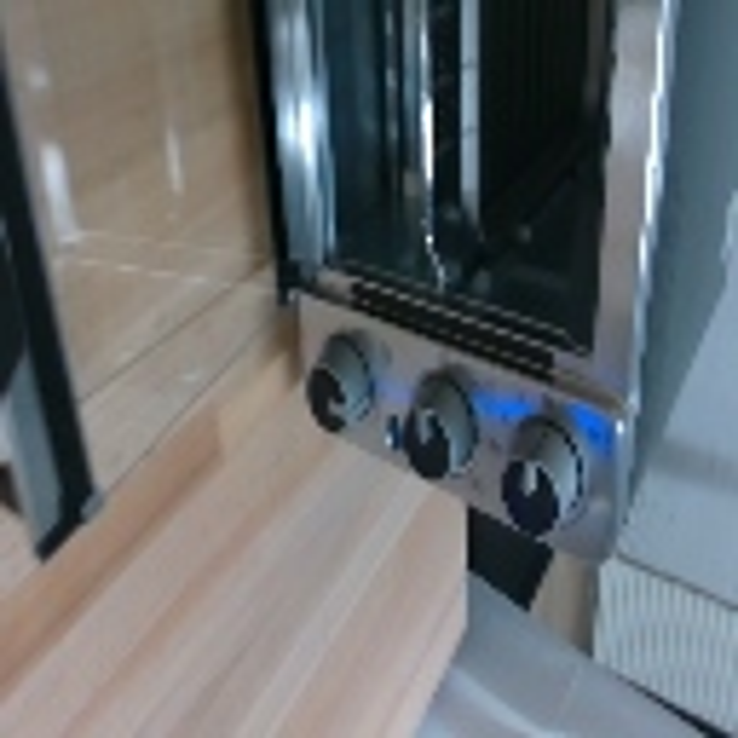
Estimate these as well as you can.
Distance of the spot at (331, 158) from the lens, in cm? about 41.7 centimetres
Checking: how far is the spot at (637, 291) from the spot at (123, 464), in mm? about 260 millimetres
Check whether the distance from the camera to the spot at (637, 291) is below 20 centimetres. no
